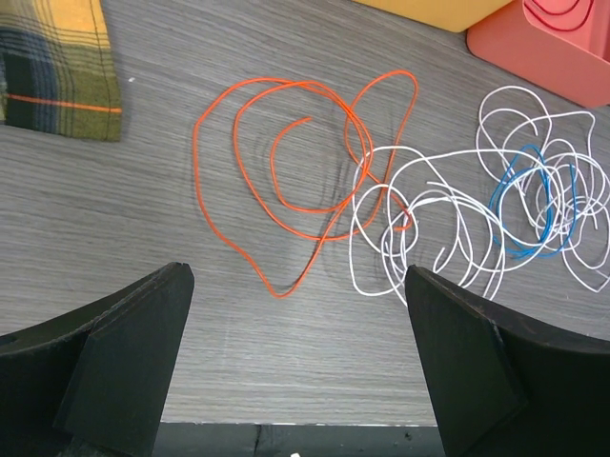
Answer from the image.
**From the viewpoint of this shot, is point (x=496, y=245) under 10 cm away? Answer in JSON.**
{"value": false}

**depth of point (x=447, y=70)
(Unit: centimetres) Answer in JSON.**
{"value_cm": 32.5}

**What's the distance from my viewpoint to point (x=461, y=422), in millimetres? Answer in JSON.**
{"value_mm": 99}

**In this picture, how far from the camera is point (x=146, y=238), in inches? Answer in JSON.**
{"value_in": 9.5}

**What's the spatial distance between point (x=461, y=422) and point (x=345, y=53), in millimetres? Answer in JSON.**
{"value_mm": 269}

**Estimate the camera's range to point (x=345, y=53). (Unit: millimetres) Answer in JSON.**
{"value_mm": 290}

